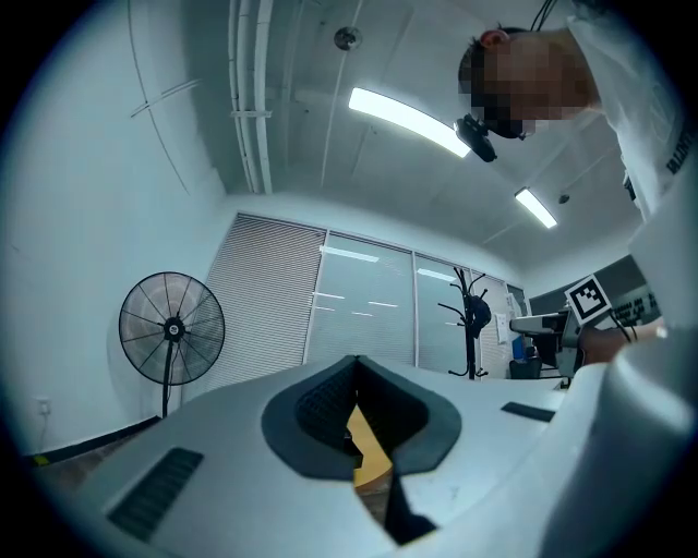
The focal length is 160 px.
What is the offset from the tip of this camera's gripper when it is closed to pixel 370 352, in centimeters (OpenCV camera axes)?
(16.7, 65.6, 134.0)

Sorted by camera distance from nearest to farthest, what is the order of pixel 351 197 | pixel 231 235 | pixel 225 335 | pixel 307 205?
1. pixel 225 335
2. pixel 231 235
3. pixel 307 205
4. pixel 351 197

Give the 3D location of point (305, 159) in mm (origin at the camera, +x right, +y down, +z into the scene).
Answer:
(-686, -1770, 2118)

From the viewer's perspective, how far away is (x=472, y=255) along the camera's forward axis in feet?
7.804

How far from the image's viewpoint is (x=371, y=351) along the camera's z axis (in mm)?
1454

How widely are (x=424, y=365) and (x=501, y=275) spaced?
8.094 ft

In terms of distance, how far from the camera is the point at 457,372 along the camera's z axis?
5.153 ft

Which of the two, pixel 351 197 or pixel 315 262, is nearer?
pixel 315 262

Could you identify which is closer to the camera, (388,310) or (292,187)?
(388,310)

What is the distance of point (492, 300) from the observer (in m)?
2.131

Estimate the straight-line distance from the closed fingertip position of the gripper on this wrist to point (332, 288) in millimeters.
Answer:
1491

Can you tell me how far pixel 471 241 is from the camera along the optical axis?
2504 millimetres

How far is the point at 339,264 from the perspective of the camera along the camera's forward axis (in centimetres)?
170.4

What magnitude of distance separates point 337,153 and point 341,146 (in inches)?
4.55

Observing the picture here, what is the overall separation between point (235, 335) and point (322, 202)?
175.8 cm

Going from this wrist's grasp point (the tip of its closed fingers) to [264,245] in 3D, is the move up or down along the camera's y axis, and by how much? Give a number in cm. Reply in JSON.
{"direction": "up", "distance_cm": 37.9}

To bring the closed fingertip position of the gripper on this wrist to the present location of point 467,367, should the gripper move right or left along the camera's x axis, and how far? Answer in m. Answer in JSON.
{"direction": "right", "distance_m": 0.709}

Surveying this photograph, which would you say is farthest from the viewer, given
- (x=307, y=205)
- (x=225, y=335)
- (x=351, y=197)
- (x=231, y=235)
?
(x=351, y=197)

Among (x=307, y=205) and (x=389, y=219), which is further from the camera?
(x=389, y=219)

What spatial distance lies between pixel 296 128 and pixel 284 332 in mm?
2516

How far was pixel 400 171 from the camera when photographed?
2115mm

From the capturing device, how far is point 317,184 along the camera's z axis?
203.5cm

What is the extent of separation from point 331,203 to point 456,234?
207.9 cm

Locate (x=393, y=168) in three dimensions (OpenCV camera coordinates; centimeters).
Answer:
(60.2, -157.6, 208.8)

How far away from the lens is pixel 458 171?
75.34 inches

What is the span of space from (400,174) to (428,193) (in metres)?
0.563

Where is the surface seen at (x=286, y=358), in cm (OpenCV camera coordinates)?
(-55.7, 69.5, 126.6)
